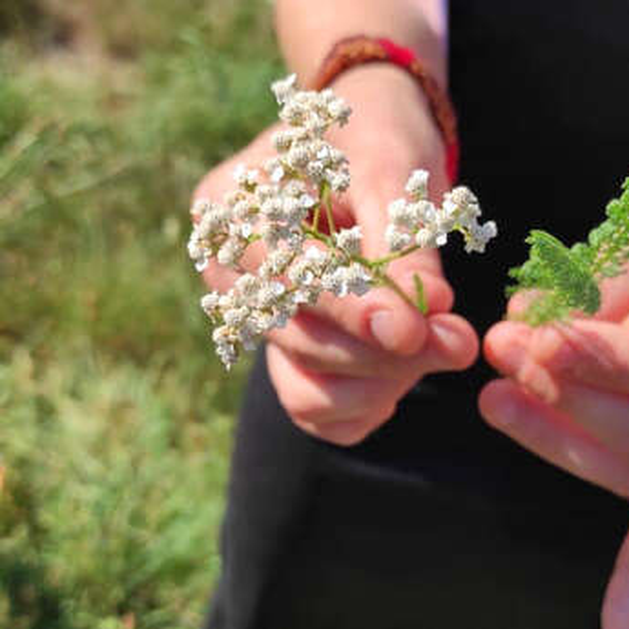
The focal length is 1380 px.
- the red beaded bracelet camera depth: 450 millimeters
- true distance the yarrow flower at (298, 232) to the leafy green plant sprig at (597, 254): 79 millimeters
- foreground pick, the spot at (598, 174) vs the spot at (228, 247): the spot at (228, 247)
